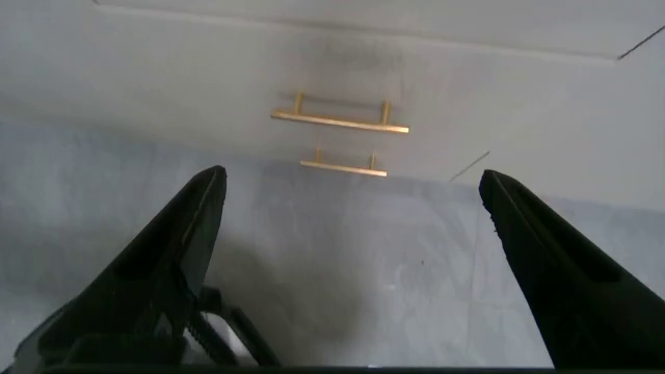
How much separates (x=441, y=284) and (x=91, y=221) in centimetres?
82.7

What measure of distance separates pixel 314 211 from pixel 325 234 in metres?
0.058

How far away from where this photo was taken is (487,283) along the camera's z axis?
0.755 metres

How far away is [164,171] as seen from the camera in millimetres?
801

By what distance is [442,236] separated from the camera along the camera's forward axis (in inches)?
30.12

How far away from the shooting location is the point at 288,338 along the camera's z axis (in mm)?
772

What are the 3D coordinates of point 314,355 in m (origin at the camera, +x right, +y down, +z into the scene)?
(-0.038, 0.381, 0.766)

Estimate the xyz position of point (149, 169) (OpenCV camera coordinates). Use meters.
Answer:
(-0.433, -0.042, 0.804)

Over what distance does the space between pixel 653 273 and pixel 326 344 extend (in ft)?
2.368

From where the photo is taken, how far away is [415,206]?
769 millimetres

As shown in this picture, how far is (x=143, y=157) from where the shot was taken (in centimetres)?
81.0

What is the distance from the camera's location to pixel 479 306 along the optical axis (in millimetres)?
756

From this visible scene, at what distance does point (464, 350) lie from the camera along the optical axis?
29.57 inches

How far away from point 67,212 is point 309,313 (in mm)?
628

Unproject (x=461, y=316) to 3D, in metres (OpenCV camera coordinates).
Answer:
(0.293, 0.289, 0.757)

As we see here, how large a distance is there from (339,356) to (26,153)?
0.909 metres

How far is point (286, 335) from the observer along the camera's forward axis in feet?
2.535

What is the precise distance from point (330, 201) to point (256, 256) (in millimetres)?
213
